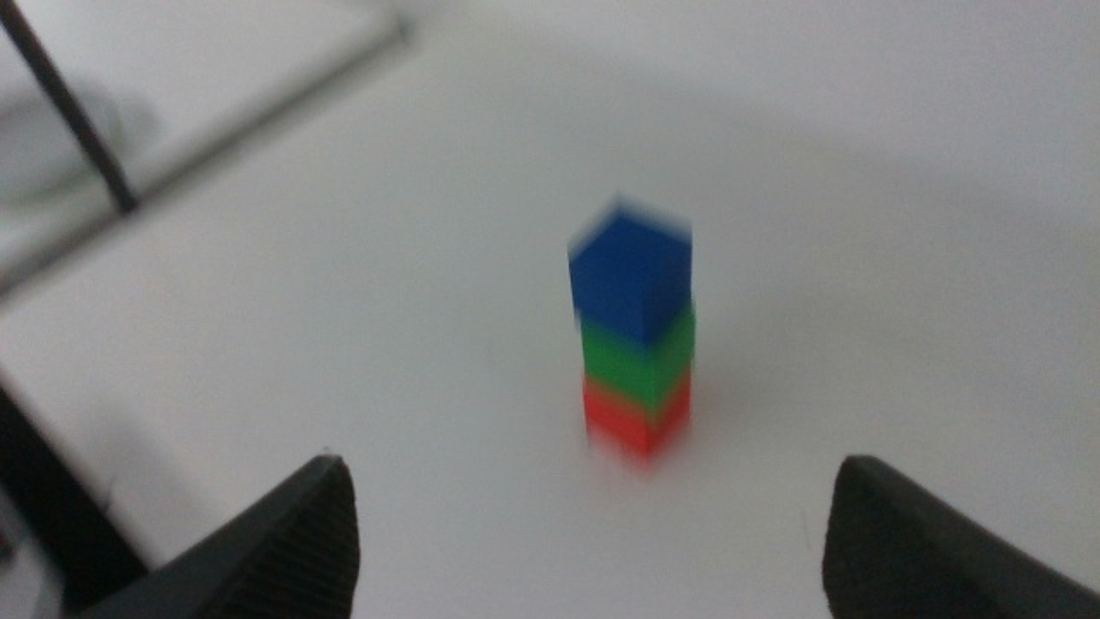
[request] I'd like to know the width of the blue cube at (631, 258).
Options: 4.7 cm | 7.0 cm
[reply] 7.0 cm
